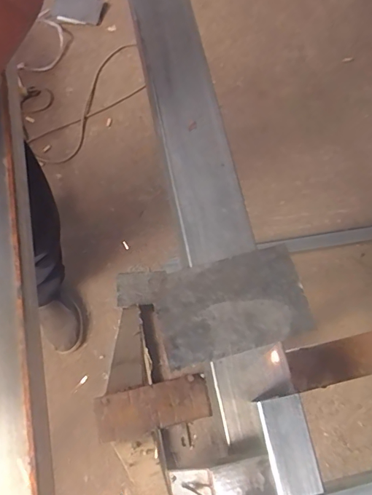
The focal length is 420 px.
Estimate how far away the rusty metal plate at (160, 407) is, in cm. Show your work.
Endpoints: (96, 422), (208, 395)
Real size ≈ 13.2 cm
Size in the image = sqrt((208 - 96)^2 + (422 - 395)^2) = 115 px
Distance = focal length * real size / size in the image = 420 * 13.2 / 115 = 48.2 cm
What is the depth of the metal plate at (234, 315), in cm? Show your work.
Endpoints: (158, 325), (301, 285)
Real size ≈ 15.7 cm
Size in the image = sqrt((301 - 158)^2 + (325 - 285)^2) = 148 px
Distance = focal length * real size / size in the image = 420 * 15.7 / 148 = 44.6 cm
